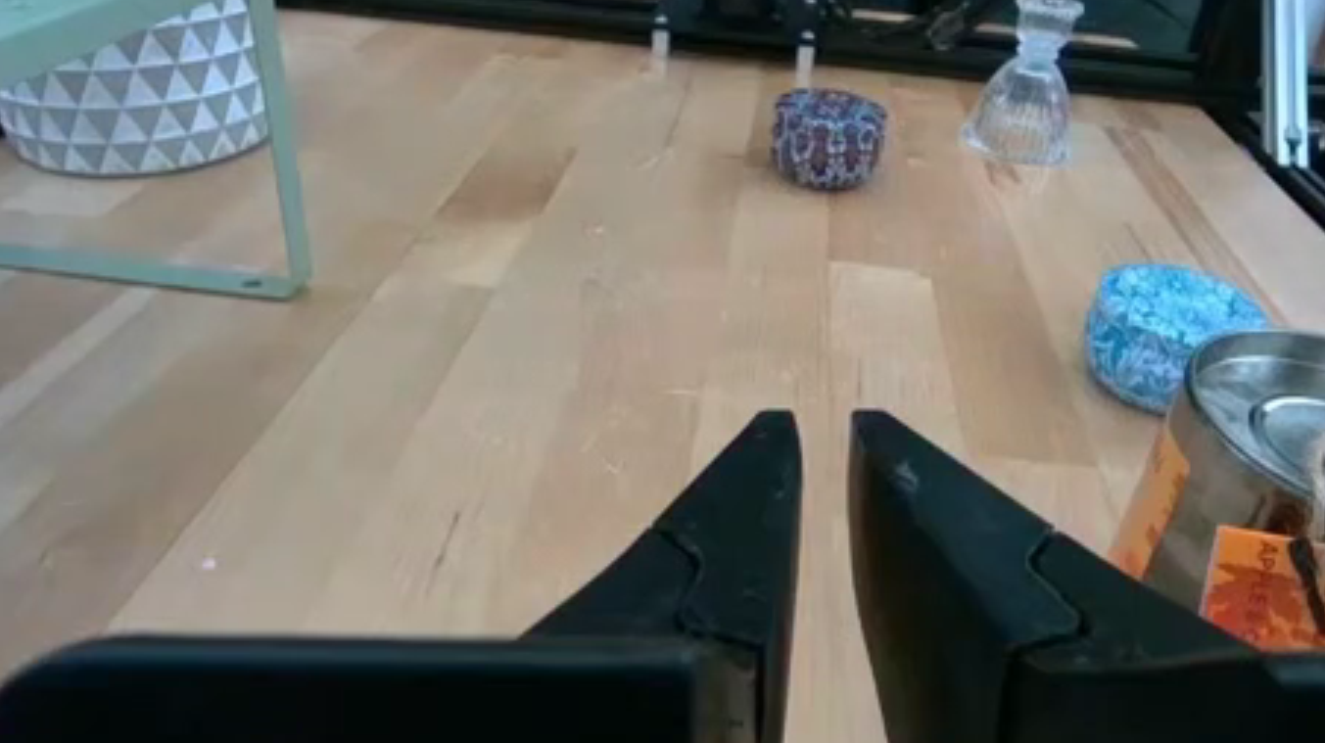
Query: Let me know whether the small purple patterned holder exceeds 100 mm in width.
Result: No.
Query: the depth at the small purple patterned holder? (Unit: mm) Answer in a sentence.
Result: The small purple patterned holder lies at roughly 507 mm from the camera.
Query: The white patterned pot — depth? (Unit: mm) Answer in a sentence.
Result: The white patterned pot sits 454 mm from the camera.
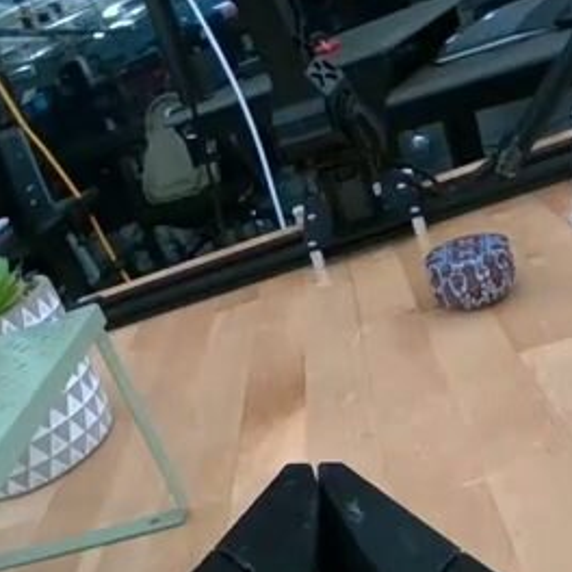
Query: Let me know whether the purple holder exceeds 25 mm in width.
Result: Yes.
Query: the depth at the white patterned pot? (Unit: mm) Answer in a sentence.
Result: The white patterned pot lies at roughly 530 mm from the camera.
Query: The purple holder — depth? (Unit: mm) Answer in a sentence.
Result: The purple holder sits 507 mm from the camera.
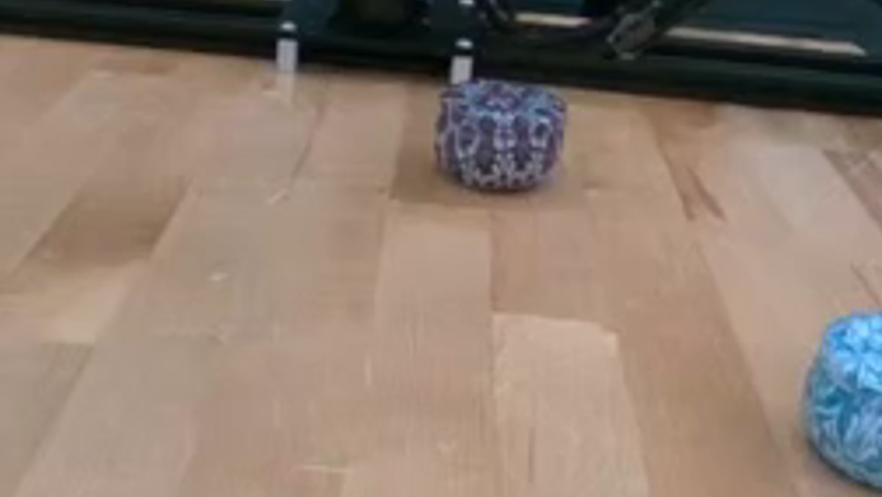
Query: the depth at the small purple patterned holder? (Unit: mm) Answer in a sentence.
Result: The small purple patterned holder lies at roughly 528 mm from the camera.
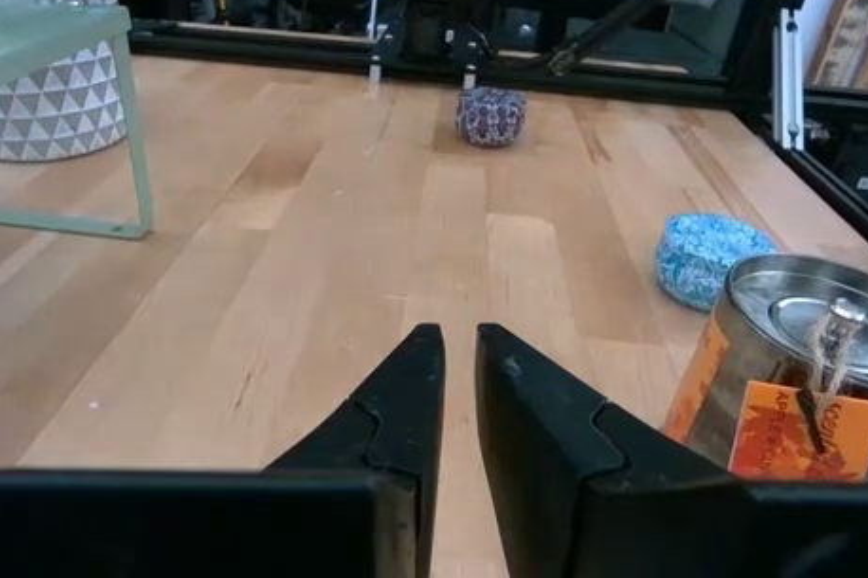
Query: the depth at the small purple patterned holder? (Unit: mm) Answer in a sentence.
Result: The small purple patterned holder lies at roughly 528 mm from the camera.
